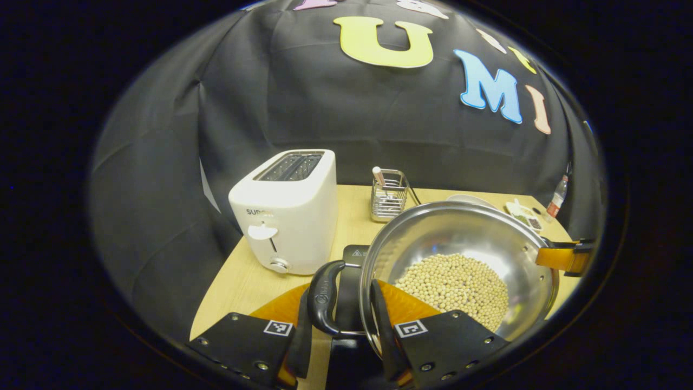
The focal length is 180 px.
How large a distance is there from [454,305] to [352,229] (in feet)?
0.95

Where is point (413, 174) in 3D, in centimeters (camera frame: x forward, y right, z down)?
(57.8, 23.7, -10.2)

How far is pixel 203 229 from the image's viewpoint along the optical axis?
484 millimetres

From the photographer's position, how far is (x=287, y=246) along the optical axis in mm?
216

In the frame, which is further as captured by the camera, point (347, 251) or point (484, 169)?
point (484, 169)

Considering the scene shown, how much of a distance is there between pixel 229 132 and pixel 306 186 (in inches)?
20.23

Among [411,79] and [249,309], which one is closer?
[249,309]

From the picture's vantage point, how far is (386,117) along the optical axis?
1.524 feet

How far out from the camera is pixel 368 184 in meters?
0.61

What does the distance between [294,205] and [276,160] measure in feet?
0.55

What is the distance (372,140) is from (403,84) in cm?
23.8

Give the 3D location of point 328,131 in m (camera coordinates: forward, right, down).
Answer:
(0.494, -0.055, -0.235)

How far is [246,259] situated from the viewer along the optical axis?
0.31 meters

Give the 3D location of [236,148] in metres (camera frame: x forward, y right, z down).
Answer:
(0.509, -0.398, -0.208)

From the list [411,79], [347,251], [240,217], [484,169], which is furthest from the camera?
[484,169]

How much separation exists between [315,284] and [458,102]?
0.66 m

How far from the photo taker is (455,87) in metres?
0.37

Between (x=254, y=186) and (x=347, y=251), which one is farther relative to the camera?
(x=347, y=251)

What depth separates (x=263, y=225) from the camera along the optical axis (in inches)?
7.66

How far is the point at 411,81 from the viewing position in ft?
1.27

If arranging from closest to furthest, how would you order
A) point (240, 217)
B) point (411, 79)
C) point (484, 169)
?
point (240, 217) < point (411, 79) < point (484, 169)

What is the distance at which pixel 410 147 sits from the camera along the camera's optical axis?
518 mm

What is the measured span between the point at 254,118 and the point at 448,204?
1.962ft
